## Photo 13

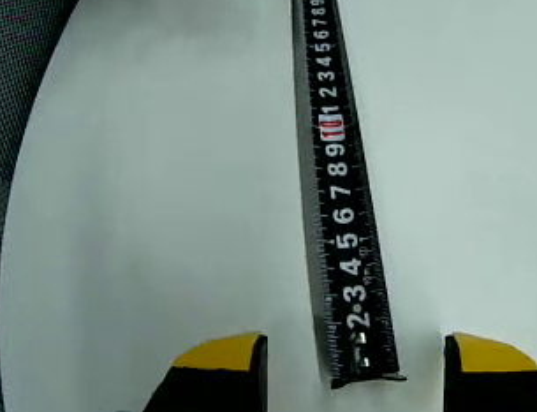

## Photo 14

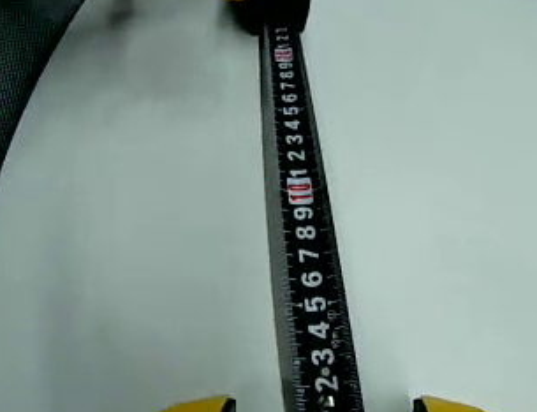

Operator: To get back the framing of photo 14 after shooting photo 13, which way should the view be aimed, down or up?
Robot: up
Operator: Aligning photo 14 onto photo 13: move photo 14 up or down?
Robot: up
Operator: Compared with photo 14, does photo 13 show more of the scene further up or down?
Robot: down
